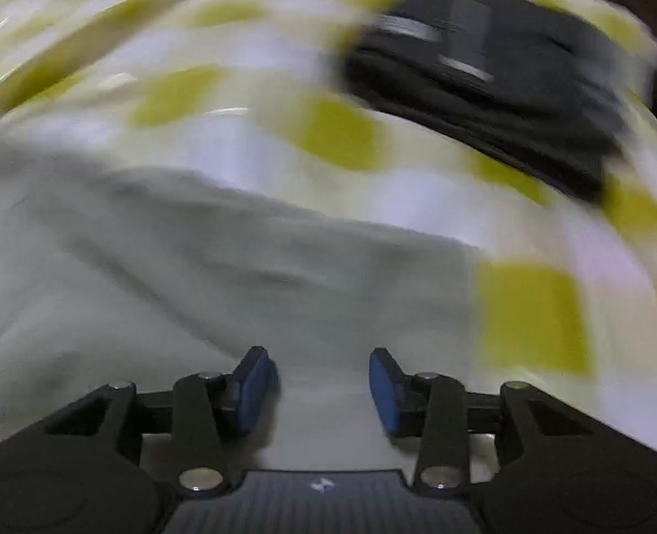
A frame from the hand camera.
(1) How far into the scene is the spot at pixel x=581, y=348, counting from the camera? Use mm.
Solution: About 153 millimetres
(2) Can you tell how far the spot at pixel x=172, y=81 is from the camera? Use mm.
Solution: About 230 millimetres
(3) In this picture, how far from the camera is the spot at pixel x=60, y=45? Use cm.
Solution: About 22.3 centimetres
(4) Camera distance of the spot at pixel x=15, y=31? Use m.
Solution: About 0.257 metres
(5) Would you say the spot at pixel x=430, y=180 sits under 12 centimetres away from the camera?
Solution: No
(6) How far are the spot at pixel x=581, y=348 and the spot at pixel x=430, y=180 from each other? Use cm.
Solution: About 11.9 centimetres
